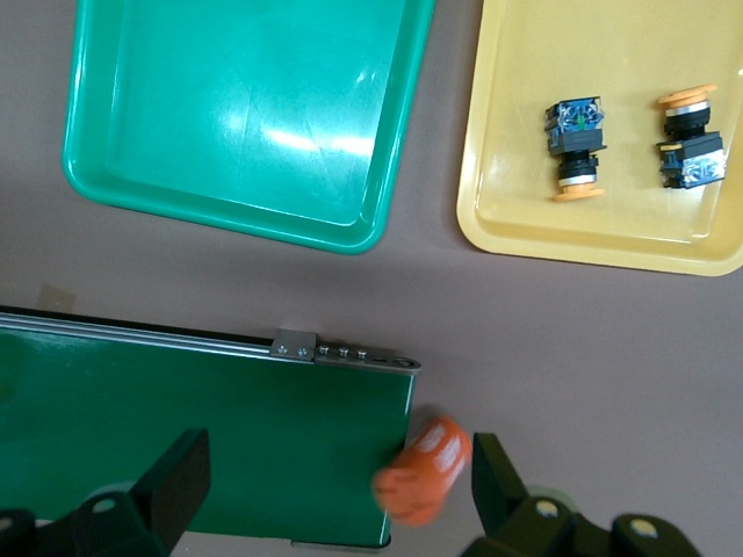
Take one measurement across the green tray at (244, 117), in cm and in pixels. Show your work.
True size ≈ 25.3 cm
Opposite edges: (68, 95), (405, 128)
Size in pixels = √((405 − 68)² + (128 − 95)²) = 339 px
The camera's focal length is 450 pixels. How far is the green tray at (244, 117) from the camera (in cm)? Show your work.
Distance from the camera = focal length × true size ÷ size in pixels = 450 × 25.3 ÷ 339 = 33.6 cm
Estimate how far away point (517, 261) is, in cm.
39.9
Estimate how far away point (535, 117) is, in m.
0.377
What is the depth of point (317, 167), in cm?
37.4
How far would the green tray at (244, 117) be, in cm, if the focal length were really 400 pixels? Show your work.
Distance from the camera = focal length × true size ÷ size in pixels = 400 × 25.3 ÷ 339 = 29.9 cm
